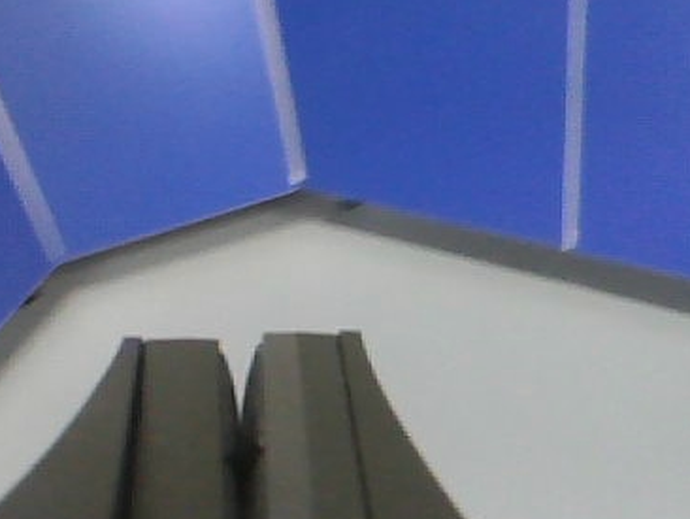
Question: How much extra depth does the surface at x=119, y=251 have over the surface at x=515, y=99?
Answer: Estimated 32.7 centimetres.

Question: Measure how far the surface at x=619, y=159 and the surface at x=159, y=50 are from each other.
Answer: 57.0 centimetres or so.

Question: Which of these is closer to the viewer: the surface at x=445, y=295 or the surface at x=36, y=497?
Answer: That would be the surface at x=36, y=497.

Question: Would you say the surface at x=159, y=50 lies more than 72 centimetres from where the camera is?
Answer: Yes

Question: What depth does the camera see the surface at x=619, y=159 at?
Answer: The camera is 109.5 centimetres from the surface at x=619, y=159.

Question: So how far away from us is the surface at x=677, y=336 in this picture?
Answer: The surface at x=677, y=336 sits about 118.7 centimetres away.

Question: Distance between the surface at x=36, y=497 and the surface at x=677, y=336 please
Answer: Close to 118.2 centimetres.

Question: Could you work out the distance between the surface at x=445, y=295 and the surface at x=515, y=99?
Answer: Around 30.3 centimetres, point to point.

